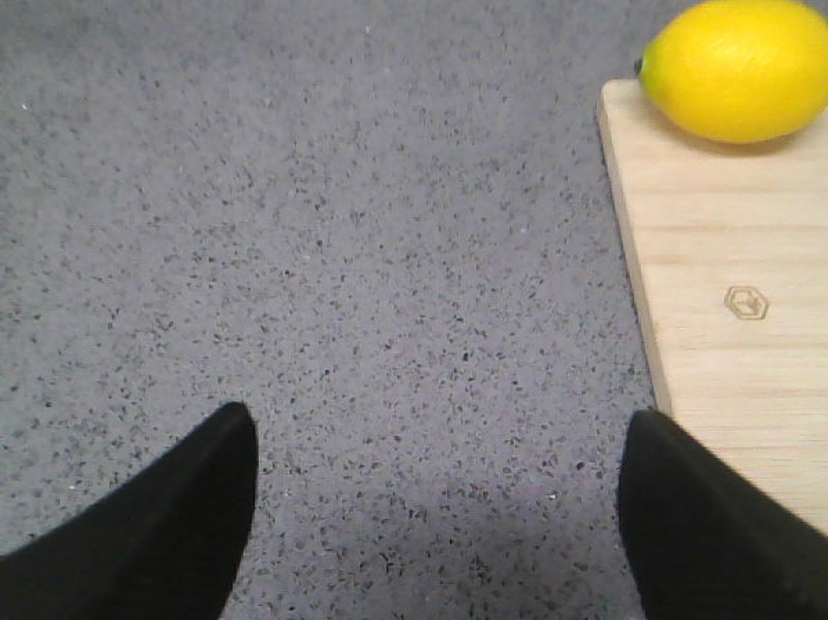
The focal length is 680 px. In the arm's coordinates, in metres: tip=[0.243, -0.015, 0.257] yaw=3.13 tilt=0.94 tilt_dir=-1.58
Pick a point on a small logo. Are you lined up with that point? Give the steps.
Small logo: pixel (748, 301)
Where the gripper would land, going straight down: (423, 586)
Gap right in the image ≈ 0.129 m
Gap up in the image ≈ 0.106 m
Image right, in the arm's axes = (cos(yaw), sin(yaw)) = (cos(3.13), sin(3.13)) = (-1.000, 0.012)
Image up, in the arm's axes = (-sin(yaw), cos(yaw)) = (-0.012, -1.000)
Move = gap right × image right + gap up × image up = 0.129 × (-1.000, 0.012) + 0.106 × (-0.012, -1.000) = (-0.130, -0.104) m
Goal = tip + move = (0.243, -0.015) + (-0.130, -0.104) = (0.113, -0.119) m
Length of the move = √((-0.130)² + (-0.104)²) = 0.166 m
Lined up (within 0.02 m)? 0.166 ≥ 0.02, so no
